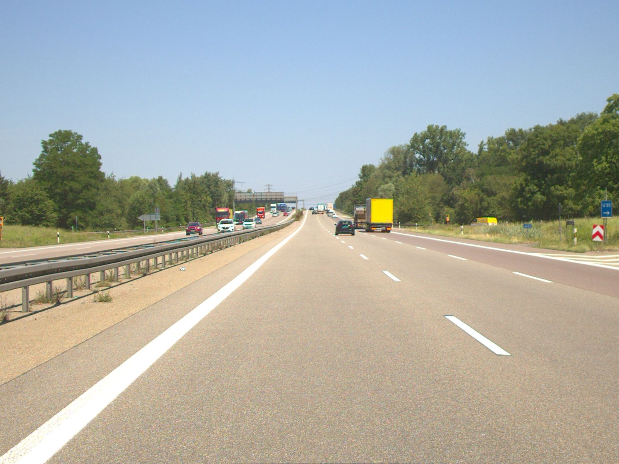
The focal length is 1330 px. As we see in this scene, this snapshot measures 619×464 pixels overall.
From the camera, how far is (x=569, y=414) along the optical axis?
10.6m

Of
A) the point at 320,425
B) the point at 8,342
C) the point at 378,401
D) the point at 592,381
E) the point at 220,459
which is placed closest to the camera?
the point at 220,459

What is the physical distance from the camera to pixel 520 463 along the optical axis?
842 centimetres

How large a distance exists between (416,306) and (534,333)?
526 cm

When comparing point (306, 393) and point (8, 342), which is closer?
point (306, 393)

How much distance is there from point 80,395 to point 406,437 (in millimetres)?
3351

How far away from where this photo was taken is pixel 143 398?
1136 cm

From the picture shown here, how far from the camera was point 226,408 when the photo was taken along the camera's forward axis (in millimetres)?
10667

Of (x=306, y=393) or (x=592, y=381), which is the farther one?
(x=592, y=381)

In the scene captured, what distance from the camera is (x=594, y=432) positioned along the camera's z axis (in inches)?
378

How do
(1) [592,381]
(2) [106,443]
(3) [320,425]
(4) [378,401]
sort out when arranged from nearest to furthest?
(2) [106,443] → (3) [320,425] → (4) [378,401] → (1) [592,381]

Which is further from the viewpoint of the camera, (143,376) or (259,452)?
(143,376)

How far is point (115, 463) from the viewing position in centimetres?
830

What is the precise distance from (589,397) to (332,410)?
95.5 inches

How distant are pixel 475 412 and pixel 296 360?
4.19m

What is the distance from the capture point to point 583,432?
9624mm

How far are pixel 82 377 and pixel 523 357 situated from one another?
5067 millimetres

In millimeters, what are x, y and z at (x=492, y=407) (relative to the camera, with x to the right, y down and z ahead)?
(1500, 1427, 10843)

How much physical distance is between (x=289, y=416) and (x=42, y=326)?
30.5 ft

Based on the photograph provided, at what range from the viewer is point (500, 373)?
43.7 ft

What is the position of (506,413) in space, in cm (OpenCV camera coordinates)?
(157, 143, 1052)

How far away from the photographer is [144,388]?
1201 centimetres

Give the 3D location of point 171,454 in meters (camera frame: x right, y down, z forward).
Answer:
(-0.89, 1.44, 8.62)
